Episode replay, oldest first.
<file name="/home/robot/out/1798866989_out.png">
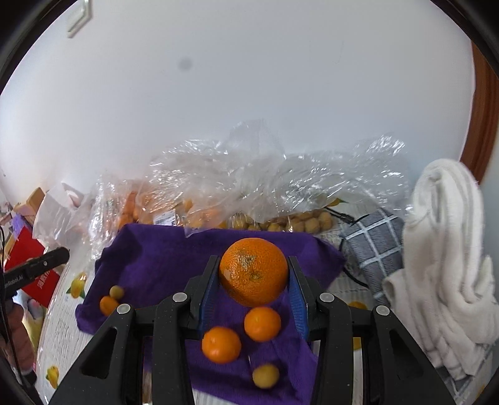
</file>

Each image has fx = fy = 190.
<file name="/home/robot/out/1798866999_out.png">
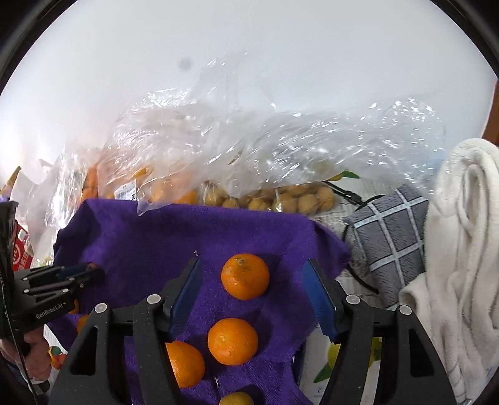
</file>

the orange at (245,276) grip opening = 0.041 m
